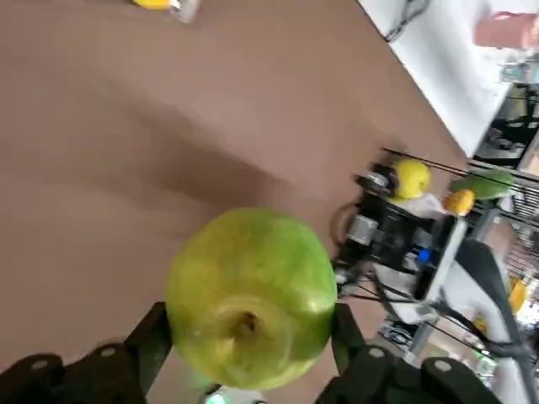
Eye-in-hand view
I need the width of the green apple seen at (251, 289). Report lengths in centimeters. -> 6.8cm.
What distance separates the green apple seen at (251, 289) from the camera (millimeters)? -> 120mm.
